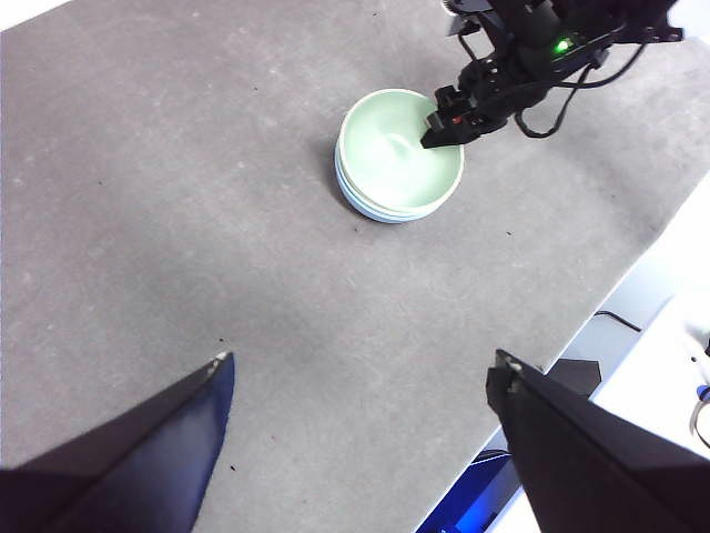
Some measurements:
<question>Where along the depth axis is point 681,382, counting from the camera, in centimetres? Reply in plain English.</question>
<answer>Point 681,382 sits 52.9 cm from the camera.</answer>
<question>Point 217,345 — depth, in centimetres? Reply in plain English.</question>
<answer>The distance between the lens and point 217,345 is 50.8 cm.</answer>
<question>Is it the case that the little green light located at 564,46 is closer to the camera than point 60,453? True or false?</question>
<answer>False.</answer>
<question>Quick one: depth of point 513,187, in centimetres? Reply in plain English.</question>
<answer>From where the picture was taken, point 513,187 is about 63.8 cm away.</answer>
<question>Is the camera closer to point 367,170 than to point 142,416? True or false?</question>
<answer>False.</answer>
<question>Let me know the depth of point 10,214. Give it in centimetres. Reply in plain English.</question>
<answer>From the viewpoint of this photo, point 10,214 is 55.2 cm away.</answer>
